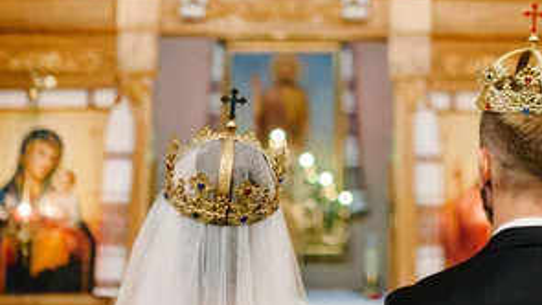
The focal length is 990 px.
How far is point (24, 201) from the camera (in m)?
7.781
